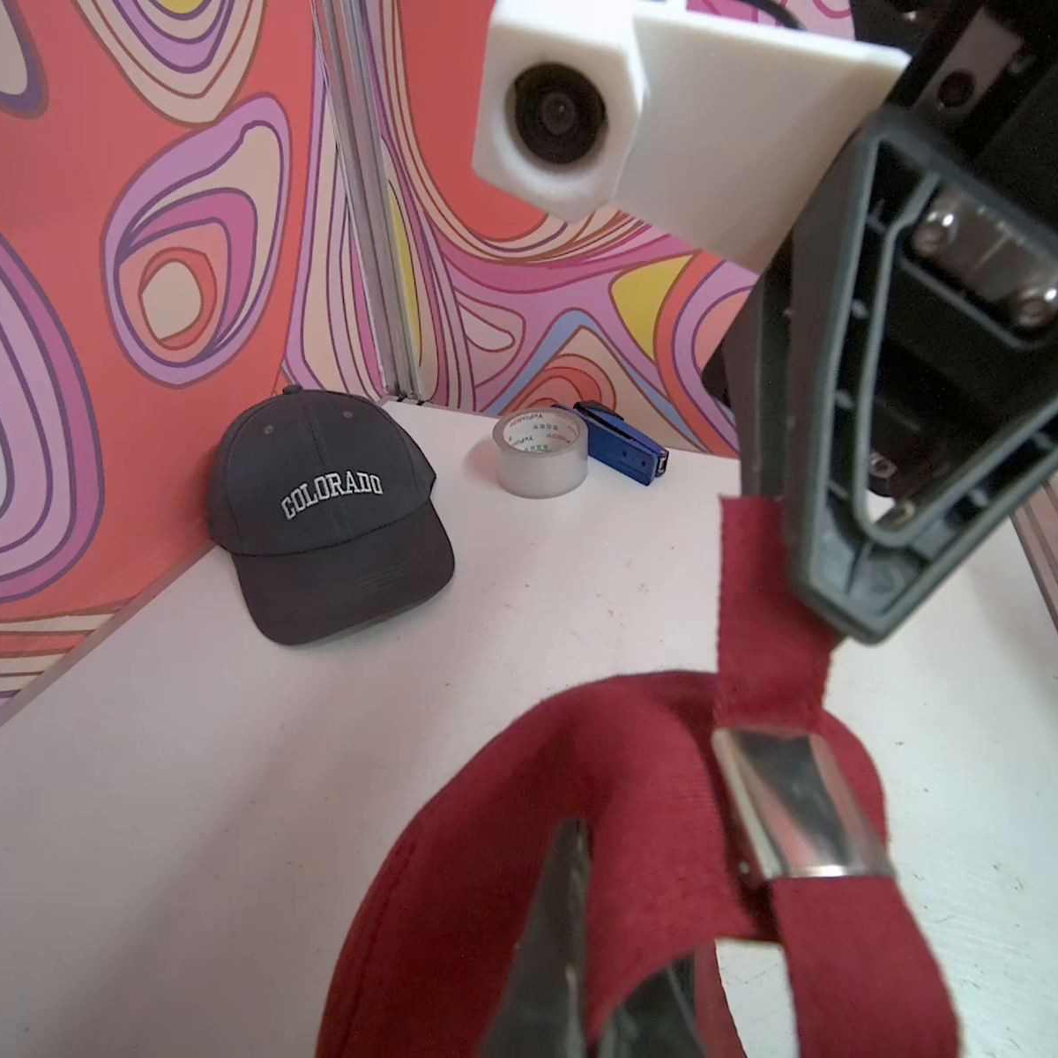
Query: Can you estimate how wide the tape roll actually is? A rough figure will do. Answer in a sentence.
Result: The estimated width of the tape roll is 9 cm.
